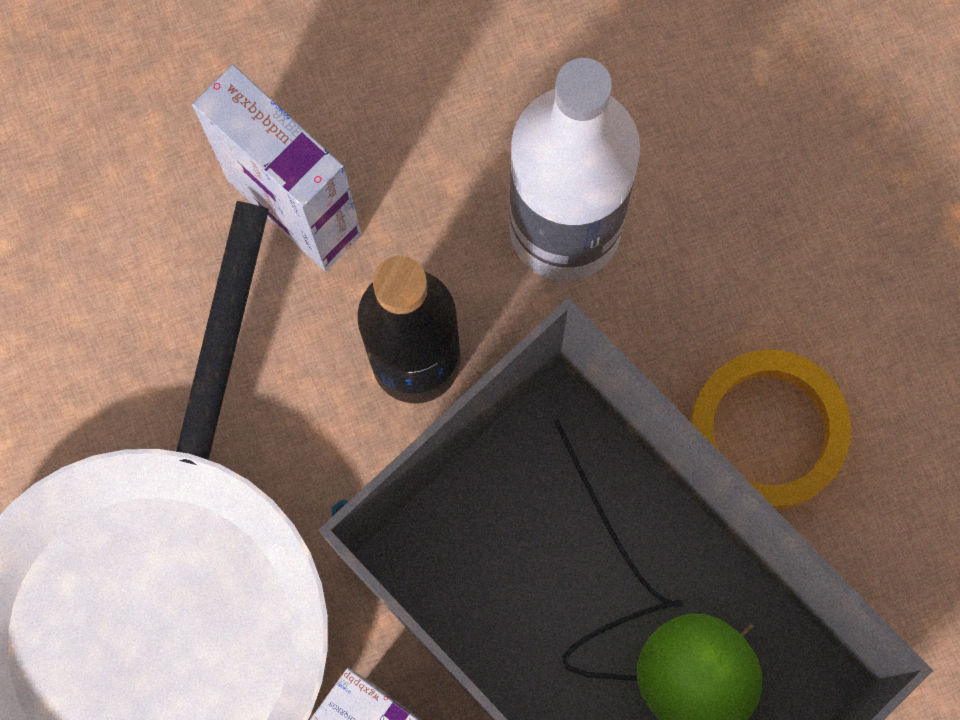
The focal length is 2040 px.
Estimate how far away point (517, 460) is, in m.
1.355
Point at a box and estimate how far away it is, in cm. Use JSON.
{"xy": [279, 167], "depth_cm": 122.2}
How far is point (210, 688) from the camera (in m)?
1.328
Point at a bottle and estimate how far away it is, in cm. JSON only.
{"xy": [572, 174], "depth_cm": 117.2}
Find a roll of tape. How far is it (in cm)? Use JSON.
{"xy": [812, 387], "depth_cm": 134.2}
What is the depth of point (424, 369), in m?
1.254
